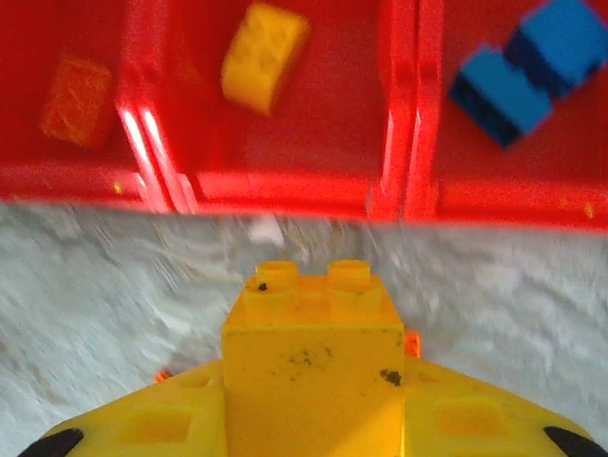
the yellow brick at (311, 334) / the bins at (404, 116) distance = 135 mm.
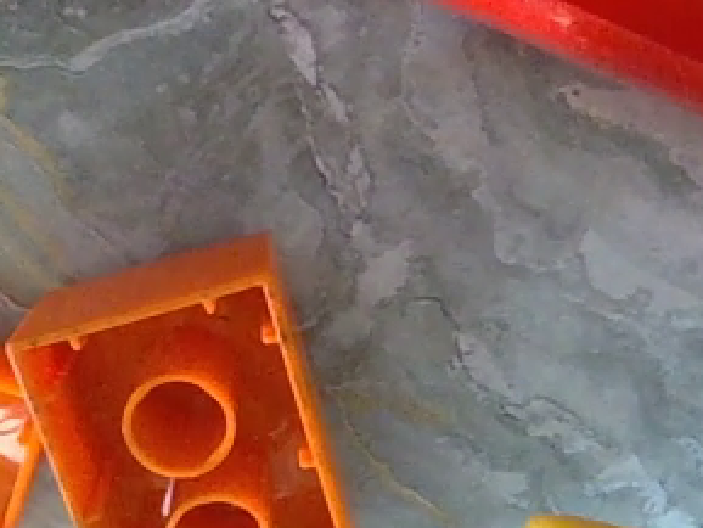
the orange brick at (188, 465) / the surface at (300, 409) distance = 15 mm.
